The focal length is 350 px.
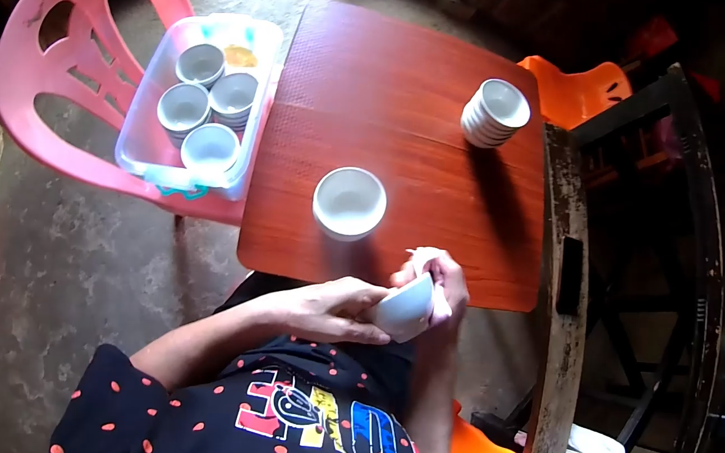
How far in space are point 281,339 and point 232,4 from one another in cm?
137.9

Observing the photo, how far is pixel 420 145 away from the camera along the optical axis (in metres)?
0.628

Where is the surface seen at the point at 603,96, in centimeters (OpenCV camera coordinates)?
(95.1, -51.0, 104.1)

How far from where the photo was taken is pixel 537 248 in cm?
65.6

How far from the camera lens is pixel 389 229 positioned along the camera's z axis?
1.943 feet

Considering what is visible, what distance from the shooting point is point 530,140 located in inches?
27.52

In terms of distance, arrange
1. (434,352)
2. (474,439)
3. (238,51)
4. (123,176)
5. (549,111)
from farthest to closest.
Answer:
1. (549,111)
2. (474,439)
3. (238,51)
4. (123,176)
5. (434,352)

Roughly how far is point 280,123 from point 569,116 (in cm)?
112.3

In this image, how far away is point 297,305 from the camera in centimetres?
31.8

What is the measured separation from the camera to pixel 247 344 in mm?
325

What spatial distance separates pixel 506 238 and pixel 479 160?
0.164 m

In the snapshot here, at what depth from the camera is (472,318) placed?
4.176 ft

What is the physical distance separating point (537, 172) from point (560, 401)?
0.545m

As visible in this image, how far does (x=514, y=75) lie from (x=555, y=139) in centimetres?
20.6

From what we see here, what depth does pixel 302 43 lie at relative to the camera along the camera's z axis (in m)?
0.604

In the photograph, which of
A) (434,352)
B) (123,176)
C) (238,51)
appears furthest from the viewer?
(238,51)

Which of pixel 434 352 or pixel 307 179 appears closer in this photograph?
pixel 434 352

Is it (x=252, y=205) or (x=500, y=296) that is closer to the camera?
(x=252, y=205)

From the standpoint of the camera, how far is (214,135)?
559 millimetres

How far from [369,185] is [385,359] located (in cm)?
33.0

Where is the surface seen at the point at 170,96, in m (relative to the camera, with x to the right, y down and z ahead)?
(-0.349, -0.239, 0.528)

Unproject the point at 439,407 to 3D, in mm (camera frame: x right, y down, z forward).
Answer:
(98, 225, 382)
